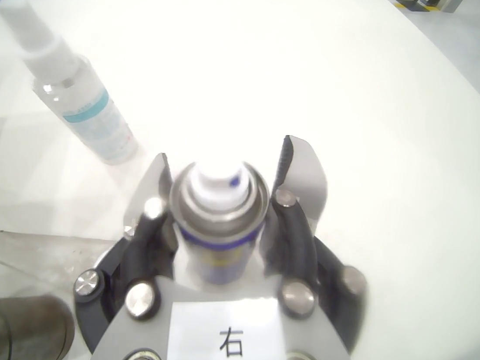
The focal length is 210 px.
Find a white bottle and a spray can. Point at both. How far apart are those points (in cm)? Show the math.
White bottle: pixel (68, 86), depth ~ 12.6 cm
Spray can: pixel (219, 203), depth ~ 8.0 cm
Offset in the image plane ~ 11.3 cm
Depth offset = 12.6 - 8.0 = 4.6 cm
Distance = sqrt(offset in the image plane**2 + depth offset**2) = sqrt(11.3**2 + 4.6**2) = 12.2 cm
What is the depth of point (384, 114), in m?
0.247
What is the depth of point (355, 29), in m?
0.333
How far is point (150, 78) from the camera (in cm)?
26.0
